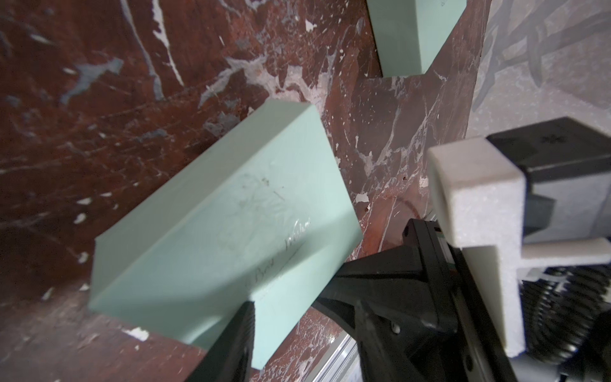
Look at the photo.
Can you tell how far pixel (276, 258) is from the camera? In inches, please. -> About 3.8 inches.
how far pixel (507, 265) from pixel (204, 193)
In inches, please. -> About 4.3 inches.
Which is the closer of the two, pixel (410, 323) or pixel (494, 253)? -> Pixel (494, 253).
